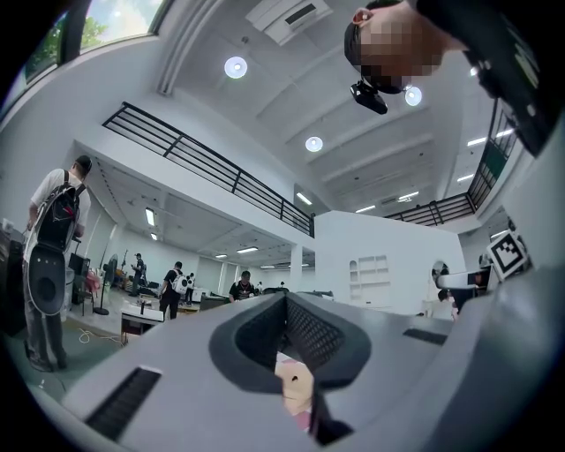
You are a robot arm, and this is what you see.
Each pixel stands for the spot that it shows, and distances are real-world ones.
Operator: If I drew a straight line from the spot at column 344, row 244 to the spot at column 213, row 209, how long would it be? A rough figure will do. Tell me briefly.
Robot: Somewhere around 3.5 m.
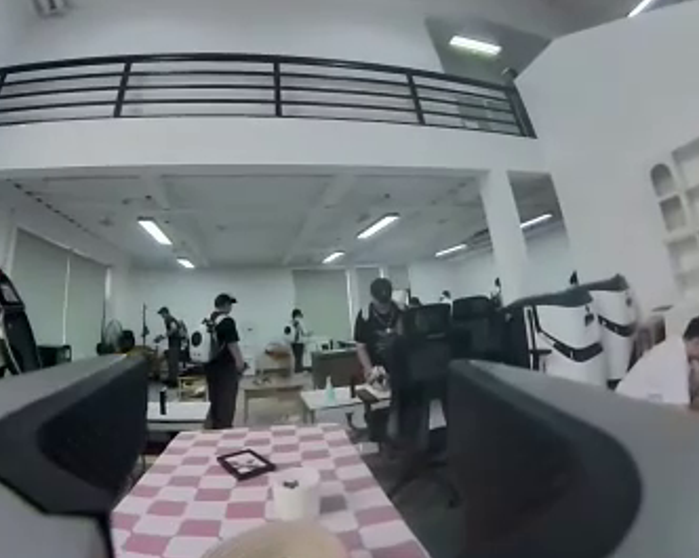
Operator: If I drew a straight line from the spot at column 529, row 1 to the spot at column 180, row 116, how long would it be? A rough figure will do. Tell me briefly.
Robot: Somewhere around 6.5 m.
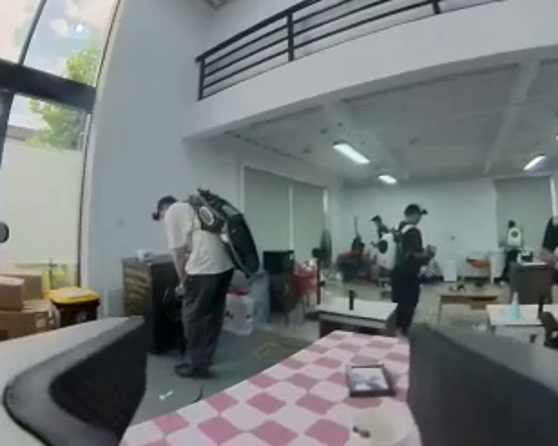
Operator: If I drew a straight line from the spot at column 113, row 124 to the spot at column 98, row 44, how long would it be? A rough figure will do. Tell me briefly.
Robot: Somewhere around 1.2 m.
